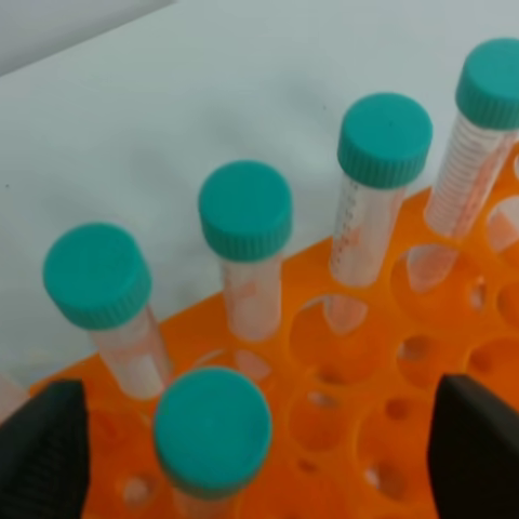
Determine the displacement, expressed in the gripper frame, that brings the fingertips to the test tube at <245, 208>.
0.1 inches left, then 1.2 inches up, then 1.4 inches forward
How far is the teal-green screw cap at <505, 78> from the end of the gripper fingers?
3.9 inches
